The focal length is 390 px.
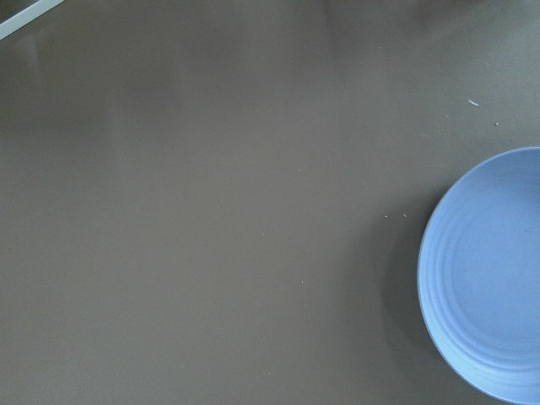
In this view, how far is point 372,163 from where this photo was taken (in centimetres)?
35.8

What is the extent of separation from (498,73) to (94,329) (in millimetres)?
434

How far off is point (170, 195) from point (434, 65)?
27.0 cm

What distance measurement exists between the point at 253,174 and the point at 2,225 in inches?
8.59

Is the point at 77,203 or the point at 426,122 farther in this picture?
the point at 426,122

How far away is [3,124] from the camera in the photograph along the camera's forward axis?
1.098 ft

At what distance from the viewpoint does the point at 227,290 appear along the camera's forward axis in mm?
344

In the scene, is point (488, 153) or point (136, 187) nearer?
point (136, 187)

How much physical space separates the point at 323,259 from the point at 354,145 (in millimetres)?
107

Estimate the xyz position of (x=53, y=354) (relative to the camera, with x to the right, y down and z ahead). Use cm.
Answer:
(-18.4, 12.7, 33.1)

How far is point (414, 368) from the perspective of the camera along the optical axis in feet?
1.164

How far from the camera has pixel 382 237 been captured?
35.7 centimetres

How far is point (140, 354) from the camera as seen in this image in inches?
13.26

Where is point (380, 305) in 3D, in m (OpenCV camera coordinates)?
(0.099, 0.091, 0.355)

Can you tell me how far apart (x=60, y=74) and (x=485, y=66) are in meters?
0.387

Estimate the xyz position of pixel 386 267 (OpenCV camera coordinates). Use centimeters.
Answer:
(10.5, 5.6, 35.6)

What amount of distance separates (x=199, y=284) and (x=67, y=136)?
0.562ft

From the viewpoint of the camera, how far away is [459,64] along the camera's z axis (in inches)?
14.48

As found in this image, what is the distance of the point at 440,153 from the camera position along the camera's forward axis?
1.193ft

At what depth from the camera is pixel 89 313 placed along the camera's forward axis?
33.5 centimetres
